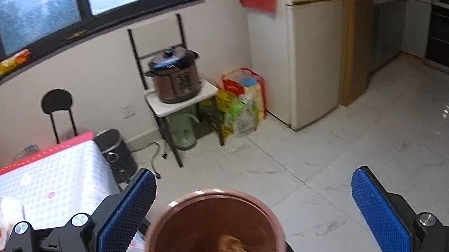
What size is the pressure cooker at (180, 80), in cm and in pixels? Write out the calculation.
True span ≈ 31.1 cm
Endpoints: (163, 50), (191, 98)
Span in the image = √((191 − 163)² + (98 − 50)²) = 56 px
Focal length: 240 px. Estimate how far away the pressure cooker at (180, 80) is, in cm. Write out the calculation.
Distance from the camera = focal length × true span / span in the image = 240 × 31.1 / 56 = 133.3 cm
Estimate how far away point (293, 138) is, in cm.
162.6
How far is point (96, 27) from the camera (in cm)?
124.5
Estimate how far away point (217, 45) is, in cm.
174.9
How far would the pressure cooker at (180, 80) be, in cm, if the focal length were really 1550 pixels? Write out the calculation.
Distance from the camera = focal length × true span / span in the image = 1550 × 31.1 / 56 = 860.8 cm
